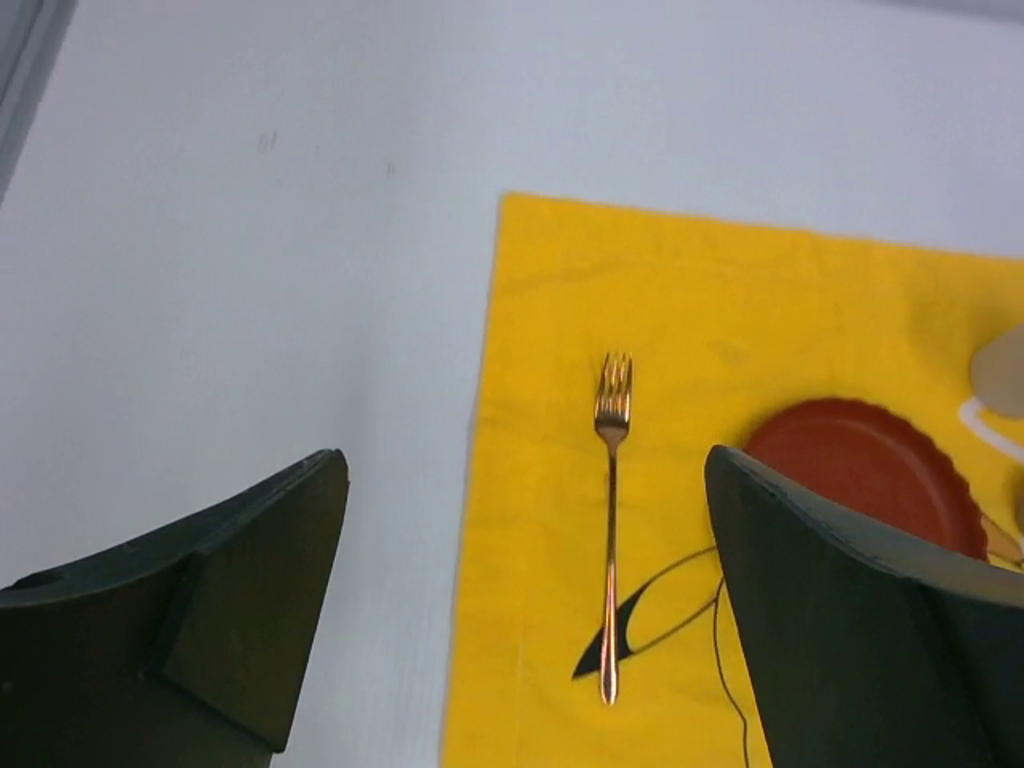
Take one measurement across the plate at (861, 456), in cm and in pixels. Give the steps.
Actual size ≈ 14.7 cm
Opposite edges: (772, 416), (980, 508)
Size in pixels = √((980 − 772)² + (508 − 416)²) = 227 px
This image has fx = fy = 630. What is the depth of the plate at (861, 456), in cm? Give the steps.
Distance from the camera = focal length × actual size / size in pixels = 630 × 14.7 / 227 = 40.8 cm
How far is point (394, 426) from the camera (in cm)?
40.2
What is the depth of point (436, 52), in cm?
50.5
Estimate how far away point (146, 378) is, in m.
0.395
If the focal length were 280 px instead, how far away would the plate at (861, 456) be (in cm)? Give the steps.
Distance from the camera = focal length × actual size / size in pixels = 280 × 14.7 / 227 = 18.1 cm
